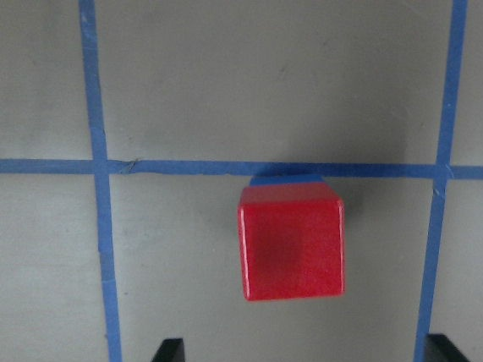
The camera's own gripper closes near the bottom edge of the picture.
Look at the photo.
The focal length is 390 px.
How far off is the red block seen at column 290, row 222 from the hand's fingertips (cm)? Distance is 5.6 centimetres.
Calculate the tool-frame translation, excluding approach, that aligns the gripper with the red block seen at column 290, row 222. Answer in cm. Move 0.3 centimetres to the left and 4.5 centimetres up.
